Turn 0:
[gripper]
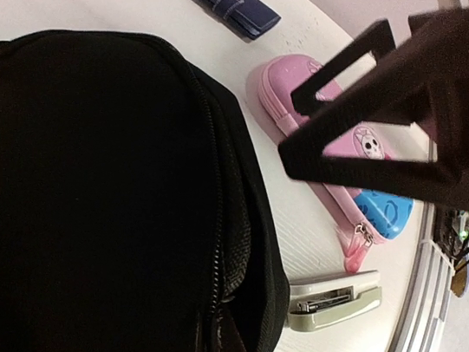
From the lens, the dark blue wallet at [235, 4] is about 297 millimeters away.
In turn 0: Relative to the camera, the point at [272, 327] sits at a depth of 161 millimeters.
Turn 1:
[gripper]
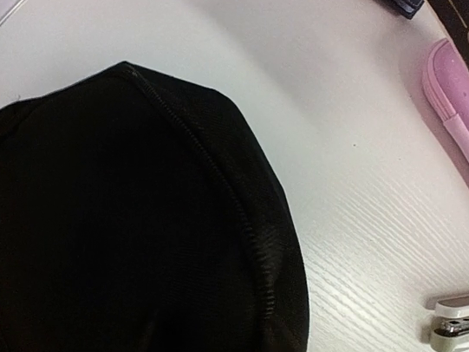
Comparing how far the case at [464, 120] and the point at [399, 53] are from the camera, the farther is the point at [399, 53].
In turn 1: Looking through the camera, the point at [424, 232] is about 202 millimeters away.
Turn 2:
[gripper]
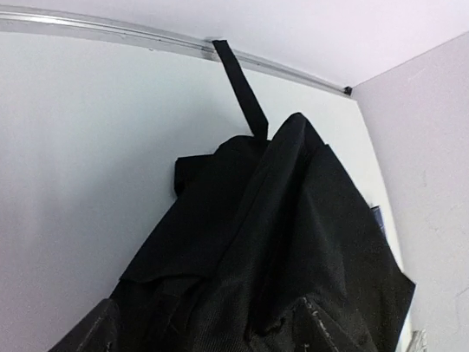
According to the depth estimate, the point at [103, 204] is 221 millimeters from the camera.
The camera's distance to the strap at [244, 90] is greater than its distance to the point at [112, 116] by 137 millimeters.
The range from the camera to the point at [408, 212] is 710 millimeters.
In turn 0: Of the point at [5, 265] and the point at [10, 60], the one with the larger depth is the point at [10, 60].
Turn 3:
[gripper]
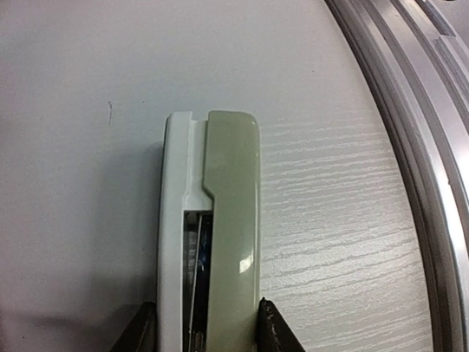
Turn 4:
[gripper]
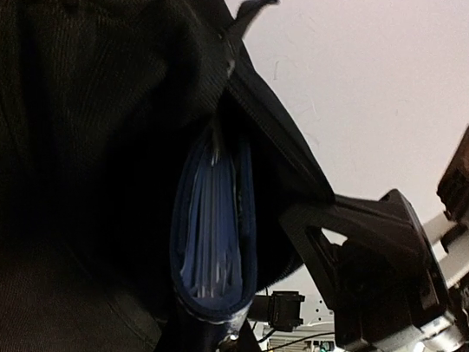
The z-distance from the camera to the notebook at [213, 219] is 82 millimeters.
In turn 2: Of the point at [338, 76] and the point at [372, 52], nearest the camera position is the point at [372, 52].
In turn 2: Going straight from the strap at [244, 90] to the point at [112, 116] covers 194 millimeters.
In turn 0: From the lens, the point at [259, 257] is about 155 millimeters away.
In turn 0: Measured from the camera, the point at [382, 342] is 267 millimeters away.
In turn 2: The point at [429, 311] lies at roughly 664 millimeters from the camera.
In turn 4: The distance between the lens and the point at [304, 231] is 148 millimeters.
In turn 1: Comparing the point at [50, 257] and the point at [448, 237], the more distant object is the point at [448, 237].
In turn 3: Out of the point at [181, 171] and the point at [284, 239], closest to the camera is the point at [181, 171].
